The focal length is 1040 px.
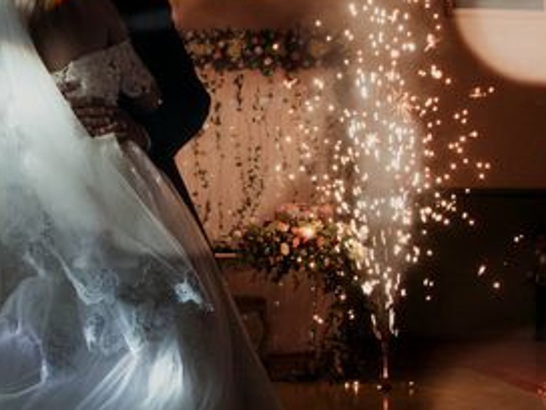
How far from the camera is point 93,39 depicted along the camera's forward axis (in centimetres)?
214

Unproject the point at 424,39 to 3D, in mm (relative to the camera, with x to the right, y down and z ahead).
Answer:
(1315, -1448, 9461)

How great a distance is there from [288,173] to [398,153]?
37.2 inches

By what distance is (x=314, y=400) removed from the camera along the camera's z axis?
5863 millimetres

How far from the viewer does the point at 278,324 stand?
25.4ft

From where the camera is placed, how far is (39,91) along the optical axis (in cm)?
204

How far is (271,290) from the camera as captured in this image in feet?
25.2

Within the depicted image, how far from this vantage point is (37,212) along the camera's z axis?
197 centimetres

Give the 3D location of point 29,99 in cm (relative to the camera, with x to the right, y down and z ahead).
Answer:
(-48, -21, 204)

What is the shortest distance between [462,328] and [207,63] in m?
3.27

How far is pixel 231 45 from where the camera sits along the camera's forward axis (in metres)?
8.82

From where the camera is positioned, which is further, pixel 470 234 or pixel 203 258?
pixel 470 234

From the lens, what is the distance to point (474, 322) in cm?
950

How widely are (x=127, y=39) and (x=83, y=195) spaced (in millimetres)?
395

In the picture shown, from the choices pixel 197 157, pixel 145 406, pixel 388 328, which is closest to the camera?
pixel 145 406

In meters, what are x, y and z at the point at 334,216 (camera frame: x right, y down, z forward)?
(0.40, 0.08, 6.98)

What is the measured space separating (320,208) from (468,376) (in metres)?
1.47

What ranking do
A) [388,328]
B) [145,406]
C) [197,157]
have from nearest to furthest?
[145,406] < [388,328] < [197,157]

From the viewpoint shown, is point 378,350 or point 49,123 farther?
point 378,350

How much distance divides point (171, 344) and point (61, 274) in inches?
10.0

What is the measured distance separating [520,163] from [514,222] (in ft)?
1.71

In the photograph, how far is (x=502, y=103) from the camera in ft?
31.4

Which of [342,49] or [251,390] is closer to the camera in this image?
[251,390]
